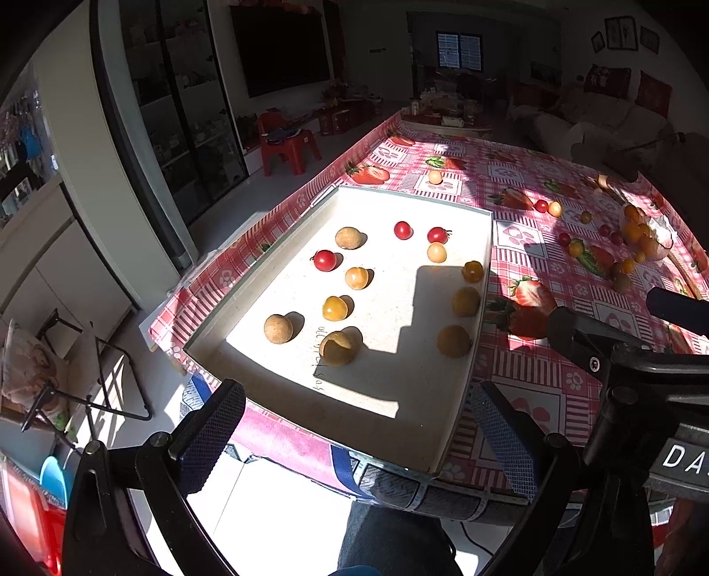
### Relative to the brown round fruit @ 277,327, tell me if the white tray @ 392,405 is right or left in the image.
right

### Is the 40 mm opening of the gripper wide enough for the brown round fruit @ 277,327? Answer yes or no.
yes

